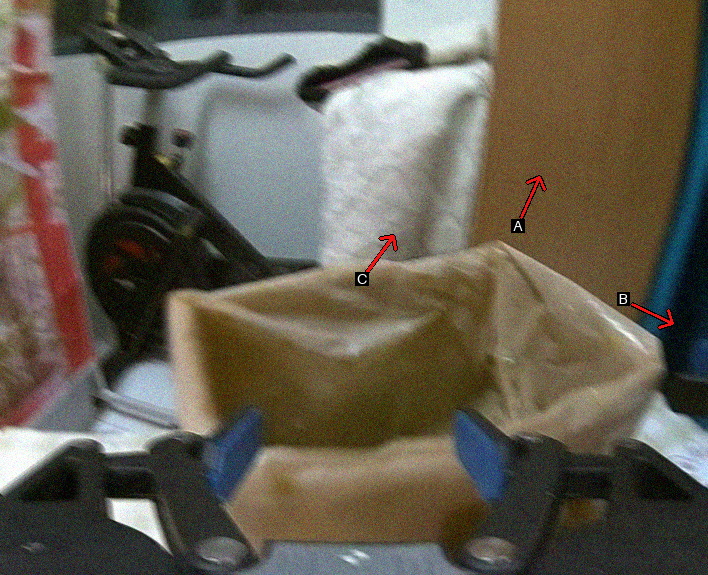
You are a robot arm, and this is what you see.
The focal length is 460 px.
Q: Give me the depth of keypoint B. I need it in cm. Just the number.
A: 59.7
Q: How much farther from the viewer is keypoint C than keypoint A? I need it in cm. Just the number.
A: 20.2
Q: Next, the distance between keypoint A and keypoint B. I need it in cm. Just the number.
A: 32.1
